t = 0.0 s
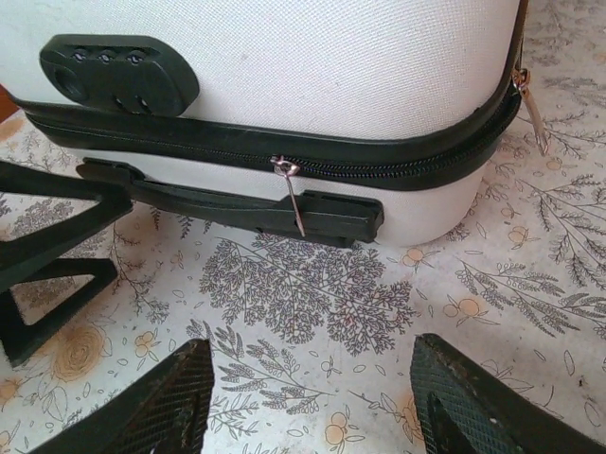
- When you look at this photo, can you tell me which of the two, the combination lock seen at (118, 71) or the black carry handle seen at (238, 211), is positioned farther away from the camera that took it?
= black carry handle
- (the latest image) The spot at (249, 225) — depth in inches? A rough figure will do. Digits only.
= 9
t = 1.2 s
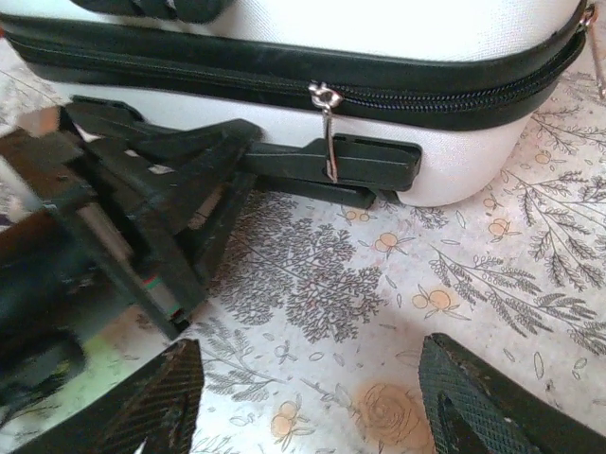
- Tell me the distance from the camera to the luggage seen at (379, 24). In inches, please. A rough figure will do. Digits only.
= 5
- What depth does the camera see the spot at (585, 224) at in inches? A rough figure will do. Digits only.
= 9
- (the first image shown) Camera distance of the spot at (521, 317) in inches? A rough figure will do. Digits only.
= 8
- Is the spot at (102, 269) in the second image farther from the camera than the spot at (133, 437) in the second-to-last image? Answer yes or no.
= Yes
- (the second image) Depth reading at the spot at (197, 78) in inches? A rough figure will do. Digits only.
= 7
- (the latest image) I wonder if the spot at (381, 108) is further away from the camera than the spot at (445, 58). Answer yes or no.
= Yes
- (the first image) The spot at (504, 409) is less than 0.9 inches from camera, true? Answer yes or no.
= No
